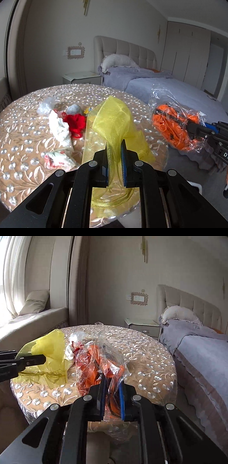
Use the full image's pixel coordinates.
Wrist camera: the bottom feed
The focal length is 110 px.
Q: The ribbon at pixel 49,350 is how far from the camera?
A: 6.8 inches
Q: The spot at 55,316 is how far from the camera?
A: 33.8 inches
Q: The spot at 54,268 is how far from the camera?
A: 34.6 inches
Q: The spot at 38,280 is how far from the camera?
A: 37.2 inches
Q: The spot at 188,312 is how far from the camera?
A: 52.3 inches
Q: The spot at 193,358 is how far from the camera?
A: 30.9 inches
